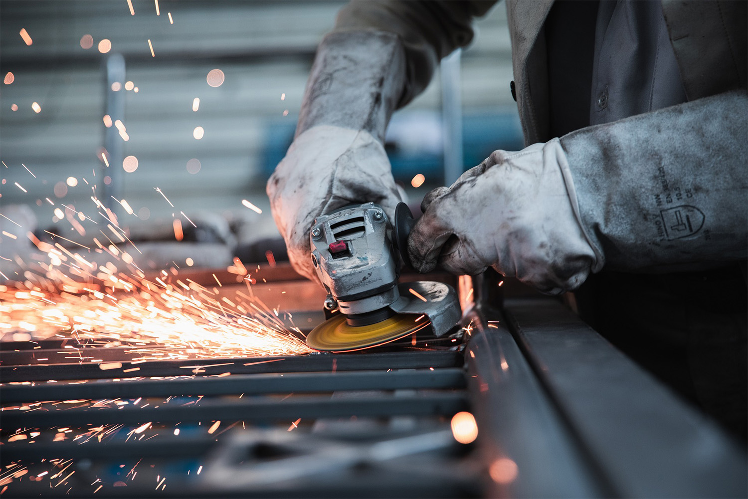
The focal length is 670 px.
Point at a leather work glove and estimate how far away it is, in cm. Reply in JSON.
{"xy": [339, 138], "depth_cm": 77.1}
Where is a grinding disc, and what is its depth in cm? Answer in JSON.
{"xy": [362, 334], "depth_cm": 63.9}
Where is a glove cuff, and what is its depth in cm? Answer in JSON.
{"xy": [573, 200], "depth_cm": 56.5}
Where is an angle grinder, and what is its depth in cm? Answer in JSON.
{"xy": [372, 282], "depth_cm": 61.8}
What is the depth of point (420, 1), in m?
0.908
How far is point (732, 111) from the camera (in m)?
0.529
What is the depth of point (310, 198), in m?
0.722
